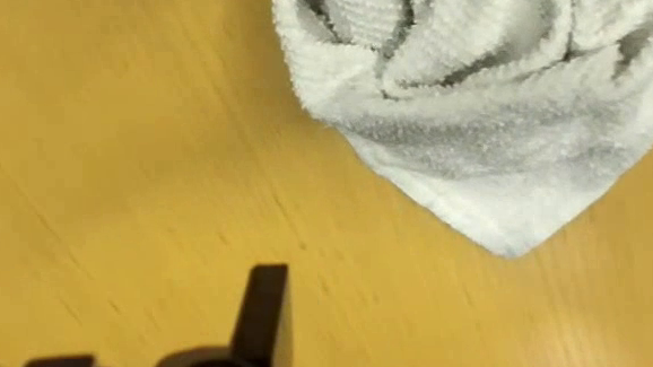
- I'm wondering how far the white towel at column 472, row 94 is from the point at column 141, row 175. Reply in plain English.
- About 20.9 cm.
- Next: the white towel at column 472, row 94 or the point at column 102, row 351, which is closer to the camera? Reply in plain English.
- Going with the white towel at column 472, row 94.
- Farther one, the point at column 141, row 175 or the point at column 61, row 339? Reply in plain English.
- The point at column 61, row 339 is the farther one.
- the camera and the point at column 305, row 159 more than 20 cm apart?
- yes
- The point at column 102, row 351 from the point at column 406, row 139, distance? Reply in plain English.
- It comes to 31.1 cm.
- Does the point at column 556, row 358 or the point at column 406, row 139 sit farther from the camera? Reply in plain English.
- Probably the point at column 556, row 358.
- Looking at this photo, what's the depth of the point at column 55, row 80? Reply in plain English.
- Roughly 41.4 cm from the viewpoint.
